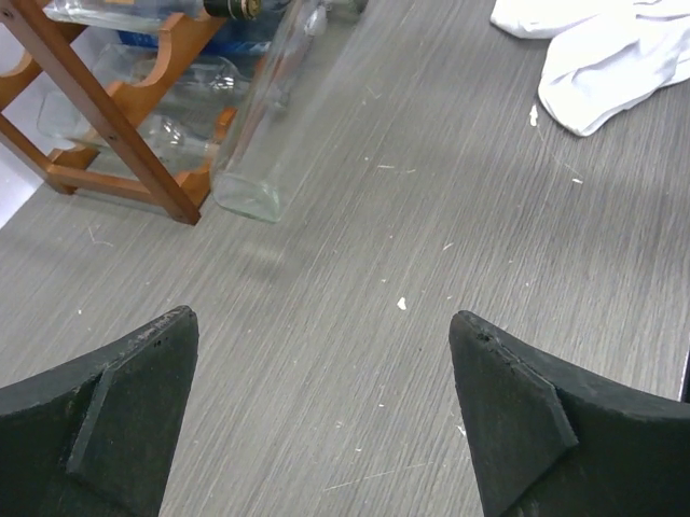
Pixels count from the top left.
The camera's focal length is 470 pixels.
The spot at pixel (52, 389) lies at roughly 3.1 in from the camera.
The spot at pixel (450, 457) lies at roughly 12.1 in from the camera.
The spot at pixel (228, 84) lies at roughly 20.6 in from the camera.
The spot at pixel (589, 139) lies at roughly 16.6 in from the camera.
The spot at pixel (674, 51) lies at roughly 17.2 in from the camera.
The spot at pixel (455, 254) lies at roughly 15.4 in from the camera.
